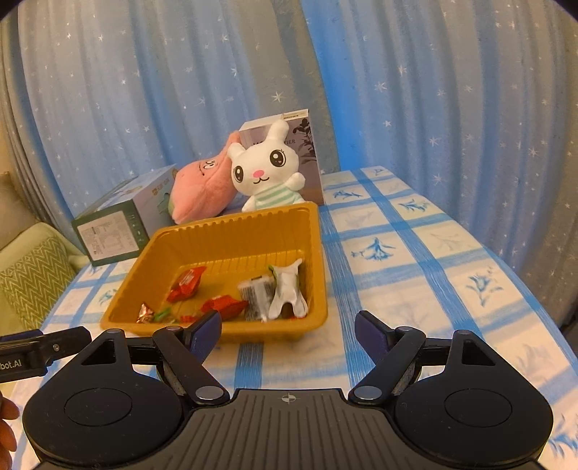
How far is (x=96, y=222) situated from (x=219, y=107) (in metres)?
0.47

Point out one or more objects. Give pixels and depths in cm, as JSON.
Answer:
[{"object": "white packet", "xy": [289, 291], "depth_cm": 30.5}]

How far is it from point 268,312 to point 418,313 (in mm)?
168

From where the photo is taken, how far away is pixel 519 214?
0.64 metres

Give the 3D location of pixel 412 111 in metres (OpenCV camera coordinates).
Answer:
(0.308, -0.343, 0.559)

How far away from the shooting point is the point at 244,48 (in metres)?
0.52

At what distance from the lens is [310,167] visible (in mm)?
492

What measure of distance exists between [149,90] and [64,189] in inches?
29.14

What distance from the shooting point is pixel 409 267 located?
0.33 m

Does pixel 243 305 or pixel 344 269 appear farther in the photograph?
pixel 344 269

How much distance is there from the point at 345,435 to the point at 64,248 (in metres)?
1.50

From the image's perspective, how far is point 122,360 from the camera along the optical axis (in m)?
0.06

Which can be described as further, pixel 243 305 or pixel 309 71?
pixel 309 71

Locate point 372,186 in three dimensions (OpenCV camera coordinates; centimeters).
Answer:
(18.7, -14.0, 56.7)

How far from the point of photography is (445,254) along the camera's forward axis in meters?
0.34

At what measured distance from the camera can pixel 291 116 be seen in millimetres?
458

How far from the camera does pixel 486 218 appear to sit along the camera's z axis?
0.67 m

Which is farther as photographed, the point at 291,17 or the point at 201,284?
the point at 291,17
